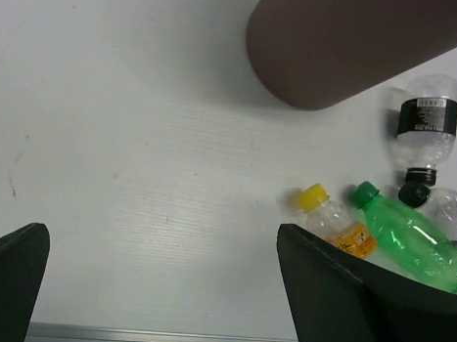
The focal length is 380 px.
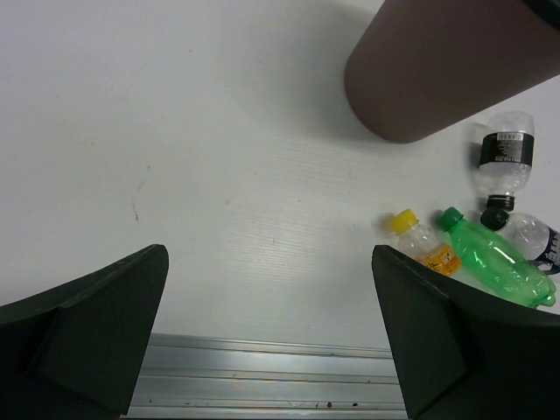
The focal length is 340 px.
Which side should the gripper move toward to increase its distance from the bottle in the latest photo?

Left

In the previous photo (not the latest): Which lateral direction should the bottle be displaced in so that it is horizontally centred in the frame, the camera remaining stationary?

Left

